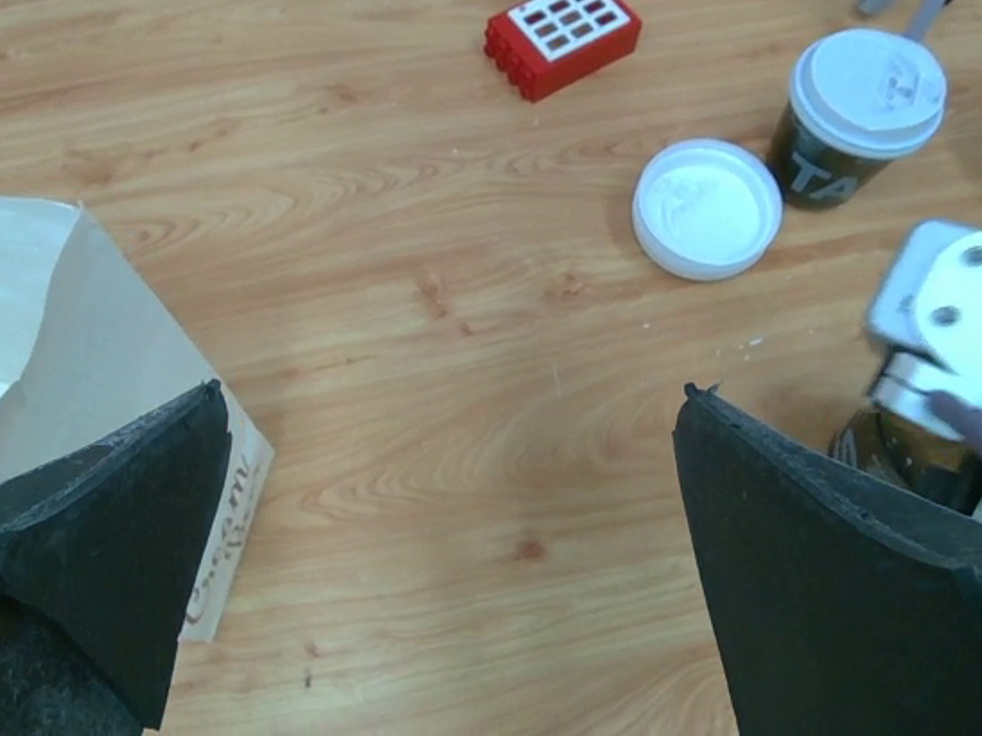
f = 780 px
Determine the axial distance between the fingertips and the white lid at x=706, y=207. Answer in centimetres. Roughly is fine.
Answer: The axial distance from the jaws to the white lid at x=706, y=207 is 29 cm.
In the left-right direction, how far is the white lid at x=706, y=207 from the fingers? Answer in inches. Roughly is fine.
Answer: The left/right displacement of the white lid at x=706, y=207 relative to the tool tip is 6 in to the right.
